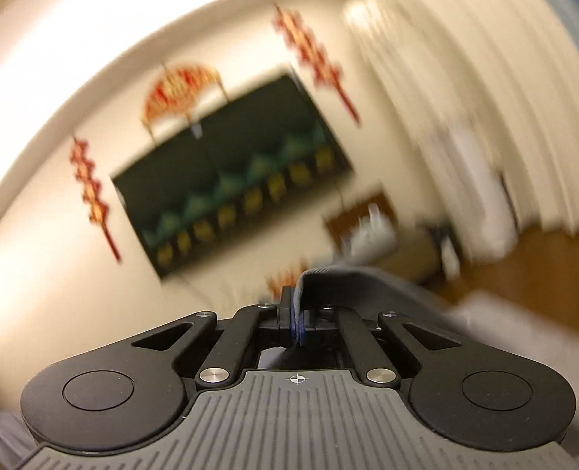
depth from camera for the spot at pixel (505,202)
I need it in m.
The camera is 1.302 m from the spot at pixel (505,202).
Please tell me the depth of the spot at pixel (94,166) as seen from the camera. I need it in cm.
Its depth is about 176.5 cm.
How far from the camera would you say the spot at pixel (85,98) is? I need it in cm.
Maybe 158.6 cm.
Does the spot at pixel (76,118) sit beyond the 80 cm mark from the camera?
yes
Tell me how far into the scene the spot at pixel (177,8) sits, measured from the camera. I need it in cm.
The camera is 141.9 cm from the spot at pixel (177,8).
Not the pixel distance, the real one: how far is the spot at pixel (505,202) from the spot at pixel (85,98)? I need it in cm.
About 301.0 cm apart.
